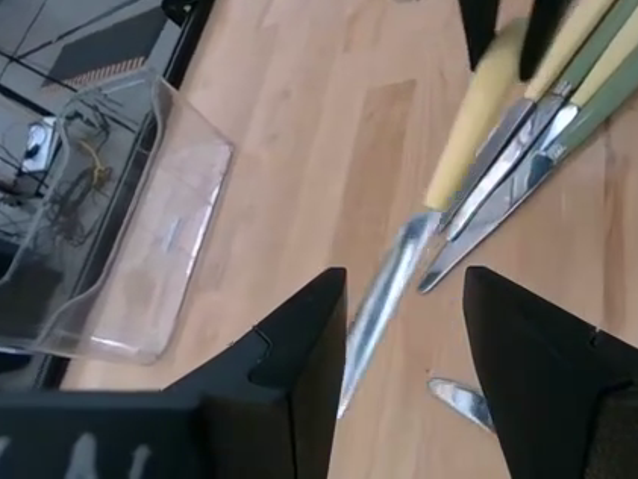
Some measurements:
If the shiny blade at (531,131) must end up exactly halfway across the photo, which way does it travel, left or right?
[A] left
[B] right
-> A
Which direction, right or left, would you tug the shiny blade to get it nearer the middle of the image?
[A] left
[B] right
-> A
